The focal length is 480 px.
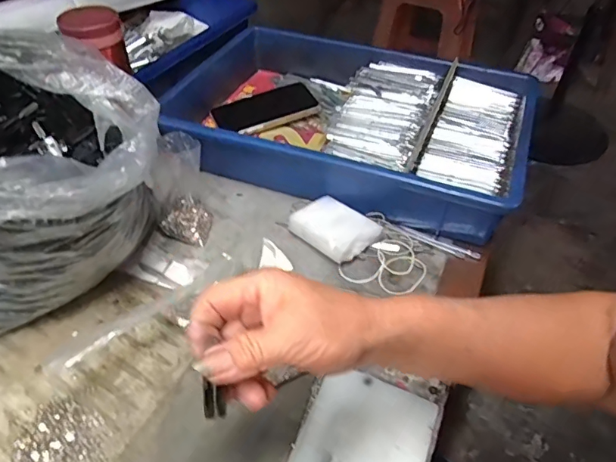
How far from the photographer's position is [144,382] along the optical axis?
406 millimetres

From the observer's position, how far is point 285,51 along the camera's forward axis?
0.733m

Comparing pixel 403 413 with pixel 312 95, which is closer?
pixel 403 413

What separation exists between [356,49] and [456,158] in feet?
0.819

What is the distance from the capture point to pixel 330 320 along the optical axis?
0.264 metres

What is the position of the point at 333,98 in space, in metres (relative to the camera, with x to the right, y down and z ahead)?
(0.037, -0.195, 0.709)

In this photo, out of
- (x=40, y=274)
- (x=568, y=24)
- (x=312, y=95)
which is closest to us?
(x=40, y=274)

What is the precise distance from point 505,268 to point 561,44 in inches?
47.16

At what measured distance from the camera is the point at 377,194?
0.530m

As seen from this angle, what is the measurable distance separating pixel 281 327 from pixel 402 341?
0.078m

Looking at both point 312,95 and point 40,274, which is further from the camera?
point 312,95

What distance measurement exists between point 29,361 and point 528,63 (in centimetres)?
199.6

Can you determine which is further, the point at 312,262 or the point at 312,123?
the point at 312,123

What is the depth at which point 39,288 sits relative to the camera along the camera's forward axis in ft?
1.259

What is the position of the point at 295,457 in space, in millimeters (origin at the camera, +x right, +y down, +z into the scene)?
(-9, 169, 363)

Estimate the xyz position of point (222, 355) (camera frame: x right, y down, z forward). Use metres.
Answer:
(-0.045, 0.065, 0.254)

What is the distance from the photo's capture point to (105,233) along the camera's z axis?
38.1 centimetres

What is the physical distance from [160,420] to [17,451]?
0.345 feet

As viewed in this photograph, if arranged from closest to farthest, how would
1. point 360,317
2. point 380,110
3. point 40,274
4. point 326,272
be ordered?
point 360,317 → point 40,274 → point 326,272 → point 380,110

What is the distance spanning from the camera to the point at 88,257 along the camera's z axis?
15.22 inches

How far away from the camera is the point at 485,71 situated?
2.090 ft

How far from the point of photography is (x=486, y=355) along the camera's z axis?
0.307 metres

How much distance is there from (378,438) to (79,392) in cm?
24.5
